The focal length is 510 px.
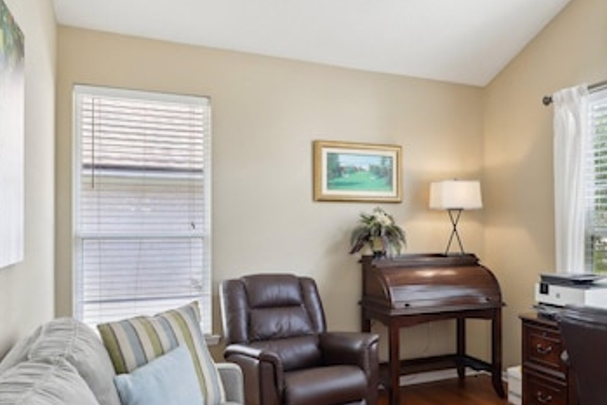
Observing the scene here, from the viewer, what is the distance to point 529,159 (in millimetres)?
3879

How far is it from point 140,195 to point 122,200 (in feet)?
0.37

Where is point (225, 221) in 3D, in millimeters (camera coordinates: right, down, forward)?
(-542, 145, 3787)

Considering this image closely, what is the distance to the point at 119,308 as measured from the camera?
11.8 ft

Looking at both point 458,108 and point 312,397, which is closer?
point 312,397

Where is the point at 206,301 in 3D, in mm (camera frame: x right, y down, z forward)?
(-671, 713, 3735)

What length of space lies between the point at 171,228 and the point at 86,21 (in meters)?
1.43

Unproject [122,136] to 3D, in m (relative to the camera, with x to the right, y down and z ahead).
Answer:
(-1.19, -0.44, 3.65)

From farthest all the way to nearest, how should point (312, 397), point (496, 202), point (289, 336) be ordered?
point (496, 202)
point (289, 336)
point (312, 397)

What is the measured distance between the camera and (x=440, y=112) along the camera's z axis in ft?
14.4

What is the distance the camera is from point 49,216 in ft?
10.1

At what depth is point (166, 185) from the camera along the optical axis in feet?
12.2

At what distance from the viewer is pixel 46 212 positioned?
294 centimetres

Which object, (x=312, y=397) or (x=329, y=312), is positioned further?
(x=329, y=312)

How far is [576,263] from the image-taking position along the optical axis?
3290 mm

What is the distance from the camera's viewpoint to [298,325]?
11.6ft

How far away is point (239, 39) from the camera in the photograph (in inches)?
148

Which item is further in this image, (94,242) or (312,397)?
(94,242)

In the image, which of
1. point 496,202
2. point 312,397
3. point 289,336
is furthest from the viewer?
point 496,202

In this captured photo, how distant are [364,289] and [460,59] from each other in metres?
2.04

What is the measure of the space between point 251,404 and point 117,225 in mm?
1542

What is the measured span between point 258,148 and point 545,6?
235 cm

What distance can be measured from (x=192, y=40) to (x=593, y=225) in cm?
311
